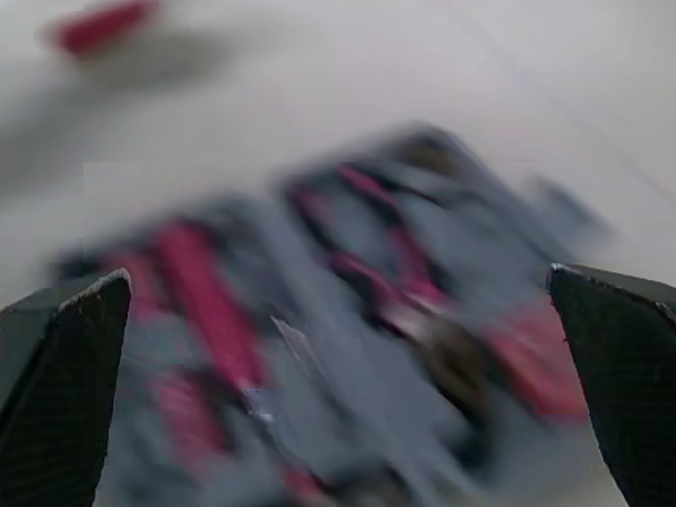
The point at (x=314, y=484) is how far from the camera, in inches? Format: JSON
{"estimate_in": 9.7}
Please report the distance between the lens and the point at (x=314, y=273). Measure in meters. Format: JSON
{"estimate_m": 0.309}
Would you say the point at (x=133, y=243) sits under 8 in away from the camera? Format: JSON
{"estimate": false}
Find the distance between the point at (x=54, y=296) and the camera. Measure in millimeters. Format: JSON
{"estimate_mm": 78}
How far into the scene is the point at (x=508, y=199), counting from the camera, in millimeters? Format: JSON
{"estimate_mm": 346}
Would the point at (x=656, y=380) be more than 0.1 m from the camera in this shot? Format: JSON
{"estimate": false}
